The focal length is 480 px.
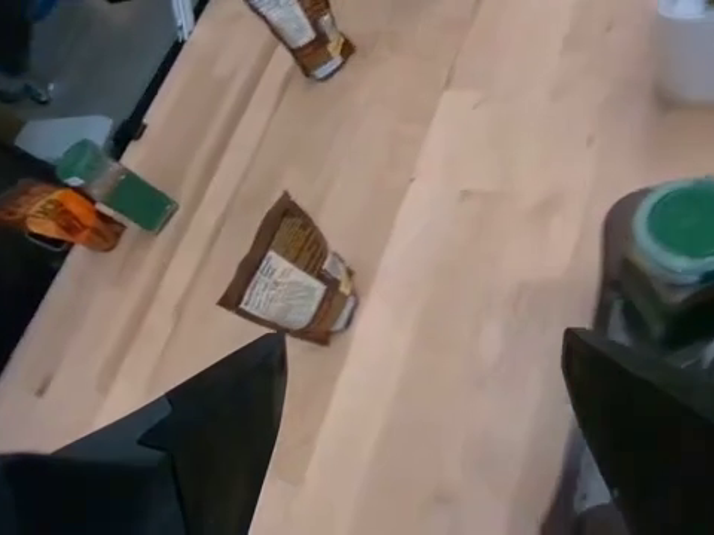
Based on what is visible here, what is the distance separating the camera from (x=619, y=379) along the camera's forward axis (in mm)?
81

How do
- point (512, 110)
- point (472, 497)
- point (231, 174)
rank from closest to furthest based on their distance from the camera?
point (472, 497), point (512, 110), point (231, 174)

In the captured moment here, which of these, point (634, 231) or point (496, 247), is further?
point (496, 247)

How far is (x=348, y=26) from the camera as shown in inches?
20.67

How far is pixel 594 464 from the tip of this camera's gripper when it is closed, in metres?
0.220

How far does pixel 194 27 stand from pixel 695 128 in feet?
2.075

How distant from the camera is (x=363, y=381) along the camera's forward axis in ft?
1.154

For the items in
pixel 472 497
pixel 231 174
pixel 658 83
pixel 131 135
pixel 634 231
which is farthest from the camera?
pixel 131 135

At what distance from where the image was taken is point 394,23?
1.616ft

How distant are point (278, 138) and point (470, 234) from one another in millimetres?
243

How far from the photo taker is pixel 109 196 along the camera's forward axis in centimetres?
47.4

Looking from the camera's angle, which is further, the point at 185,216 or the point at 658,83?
the point at 185,216

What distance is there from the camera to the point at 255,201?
0.479 metres

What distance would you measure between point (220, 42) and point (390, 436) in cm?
54.7

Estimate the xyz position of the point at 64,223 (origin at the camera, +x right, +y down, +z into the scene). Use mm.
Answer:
(-308, -46, 515)

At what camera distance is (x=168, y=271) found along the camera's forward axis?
49.5 cm

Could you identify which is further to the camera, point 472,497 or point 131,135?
point 131,135

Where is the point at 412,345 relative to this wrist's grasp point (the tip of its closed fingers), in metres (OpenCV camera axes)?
(0.026, 0.037, 0.237)

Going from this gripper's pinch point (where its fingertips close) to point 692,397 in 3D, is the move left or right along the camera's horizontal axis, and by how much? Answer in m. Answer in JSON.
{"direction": "right", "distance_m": 0.037}

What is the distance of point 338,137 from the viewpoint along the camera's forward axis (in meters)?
0.463

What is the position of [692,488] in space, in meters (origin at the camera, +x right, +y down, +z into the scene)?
(0.048, 0.031, 0.065)

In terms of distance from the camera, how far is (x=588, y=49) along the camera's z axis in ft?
1.238

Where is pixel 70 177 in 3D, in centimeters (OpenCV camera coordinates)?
(-26.0, -8.2, 44.4)

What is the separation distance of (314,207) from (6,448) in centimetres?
40.5

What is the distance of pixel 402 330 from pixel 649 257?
0.613 feet

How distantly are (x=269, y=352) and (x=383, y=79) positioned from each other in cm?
42.6

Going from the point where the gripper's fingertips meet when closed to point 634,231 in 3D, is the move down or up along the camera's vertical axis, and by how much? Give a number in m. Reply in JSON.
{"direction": "up", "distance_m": 0.035}
